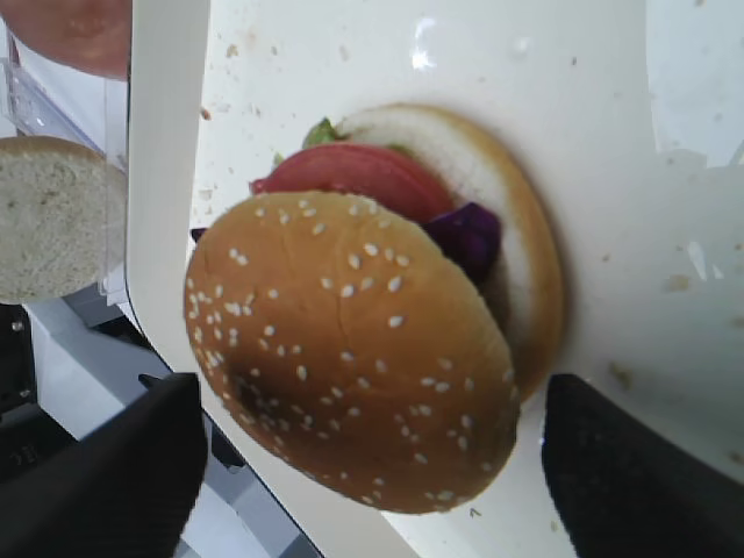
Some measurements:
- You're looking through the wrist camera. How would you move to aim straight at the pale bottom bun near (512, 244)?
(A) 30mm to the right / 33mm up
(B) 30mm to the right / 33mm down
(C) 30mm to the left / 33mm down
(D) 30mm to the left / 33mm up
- A
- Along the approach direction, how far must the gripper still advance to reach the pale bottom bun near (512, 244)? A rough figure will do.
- 16mm
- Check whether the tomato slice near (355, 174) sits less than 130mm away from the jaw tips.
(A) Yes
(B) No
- A
